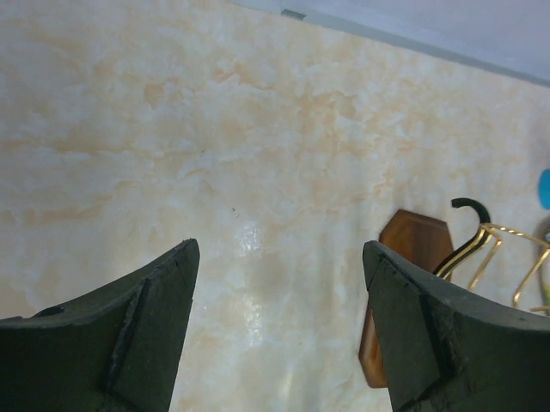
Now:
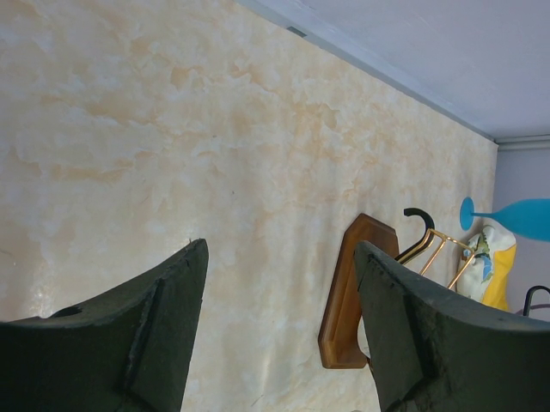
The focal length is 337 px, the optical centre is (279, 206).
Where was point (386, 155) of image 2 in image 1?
[426, 137]
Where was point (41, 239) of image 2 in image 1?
[25, 287]
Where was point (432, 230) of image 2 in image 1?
[485, 226]
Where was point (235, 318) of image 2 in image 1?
[253, 343]
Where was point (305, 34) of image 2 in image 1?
[304, 15]
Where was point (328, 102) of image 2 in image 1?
[342, 88]
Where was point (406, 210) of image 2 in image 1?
[454, 201]
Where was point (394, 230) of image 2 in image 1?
[444, 223]
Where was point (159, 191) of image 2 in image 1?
[146, 221]
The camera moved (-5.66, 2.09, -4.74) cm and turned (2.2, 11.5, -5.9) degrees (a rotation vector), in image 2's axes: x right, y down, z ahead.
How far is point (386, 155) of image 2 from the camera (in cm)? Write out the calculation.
In image 1: (426, 137)
Lens distortion: small
With the camera's turn undone = (426, 137) rotated by (-2.2, -11.5, 5.9) degrees = (356, 165)
Shift in x = 356 − 386 = -30 px
Pixels from centre = 356 − 279 = 77 px
Depth = (focal length × move right − pixels from centre × move ahead) ÷ shift = (337 × (-5.66) − 77 × (-4.74)) ÷ (-30) = (-1907.42 − (-364.98)) ÷ (-30) = -1542.44 ÷ (-30) = 51.4 cm
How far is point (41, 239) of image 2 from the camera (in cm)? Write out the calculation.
In image 1: (25, 287)
Lens distortion: small
With the camera's turn undone = (25, 287) rotated by (-2.2, -11.5, 5.9) degrees = (-116, 283)
Shift in x = -116 − 41 = -157 px
Pixels from centre = -116 − 279 = -395 px
Depth = (focal length × move right − pixels from centre × move ahead) ÷ shift = (337 × (-5.66) − (-395) × (-4.74)) ÷ (-157) = (-1907.42 − 1872.3) ÷ (-157) = -3779.72 ÷ (-157) = 24.1 cm
